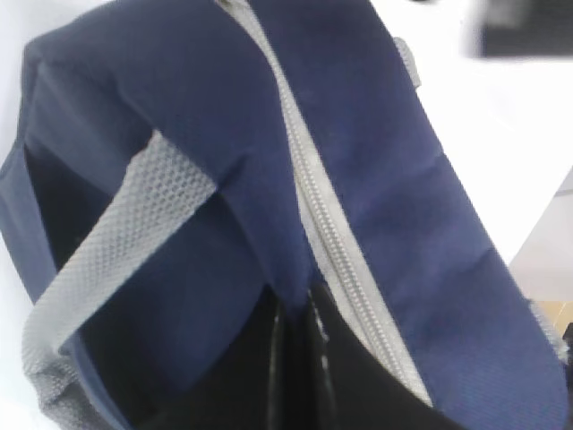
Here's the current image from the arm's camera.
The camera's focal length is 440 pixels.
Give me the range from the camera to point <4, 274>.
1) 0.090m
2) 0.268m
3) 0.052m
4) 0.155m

2)

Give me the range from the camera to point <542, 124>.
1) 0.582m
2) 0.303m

1)

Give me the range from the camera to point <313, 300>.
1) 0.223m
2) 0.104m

2)

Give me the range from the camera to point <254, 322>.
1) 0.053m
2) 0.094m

2)

